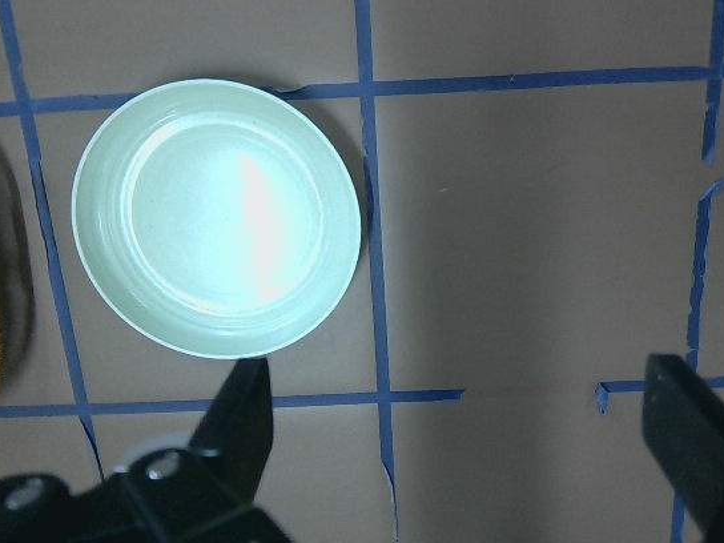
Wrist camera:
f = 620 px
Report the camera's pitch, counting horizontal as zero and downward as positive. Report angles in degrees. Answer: 70
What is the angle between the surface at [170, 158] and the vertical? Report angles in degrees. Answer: 86
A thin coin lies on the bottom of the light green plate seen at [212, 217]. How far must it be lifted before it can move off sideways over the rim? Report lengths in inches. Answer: 0.7
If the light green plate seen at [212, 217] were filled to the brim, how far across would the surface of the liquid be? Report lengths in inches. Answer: 7.4
